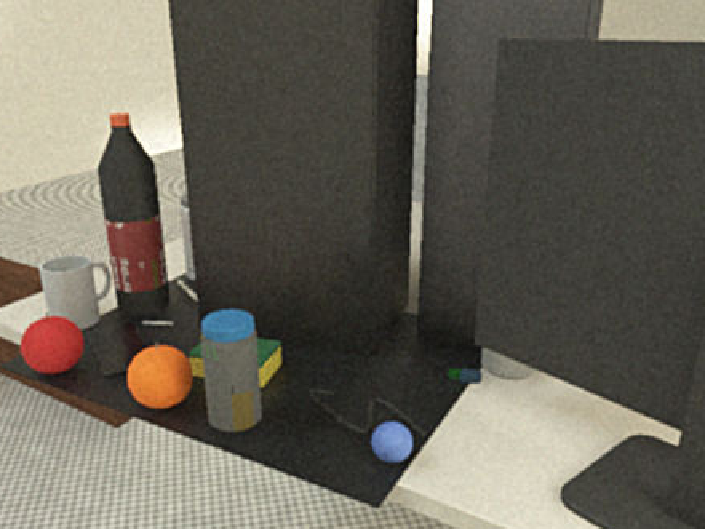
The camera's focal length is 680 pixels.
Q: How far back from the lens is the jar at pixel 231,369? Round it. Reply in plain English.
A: Somewhere near 74 centimetres.
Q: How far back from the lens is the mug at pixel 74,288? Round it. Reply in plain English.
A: Somewhere near 100 centimetres.
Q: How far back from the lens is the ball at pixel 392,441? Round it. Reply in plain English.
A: Somewhere near 70 centimetres.
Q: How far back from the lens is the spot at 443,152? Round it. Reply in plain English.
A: Somewhere near 90 centimetres.
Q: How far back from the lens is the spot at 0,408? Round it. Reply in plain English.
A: Somewhere near 235 centimetres.
